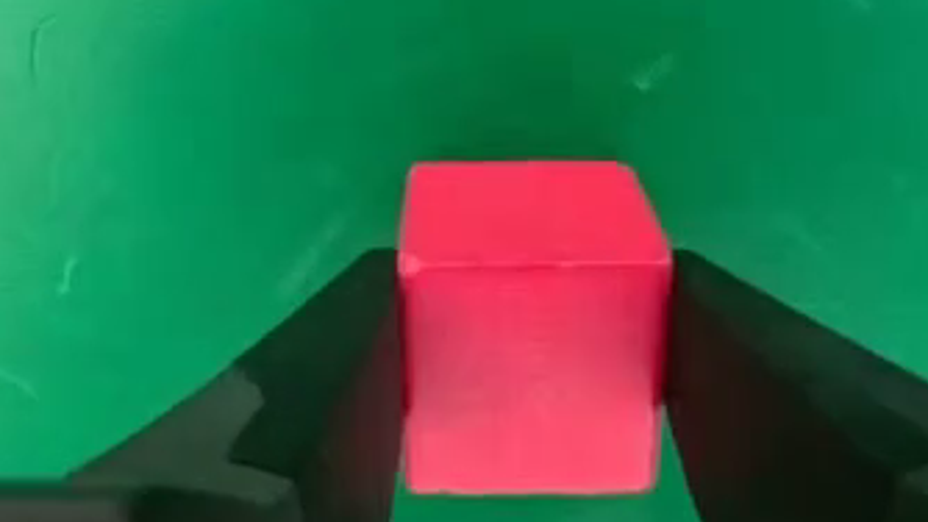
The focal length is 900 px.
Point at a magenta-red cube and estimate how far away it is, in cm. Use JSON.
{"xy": [529, 320], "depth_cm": 9.3}
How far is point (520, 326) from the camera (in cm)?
9.3
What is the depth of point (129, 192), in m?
0.127
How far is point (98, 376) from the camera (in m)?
0.137
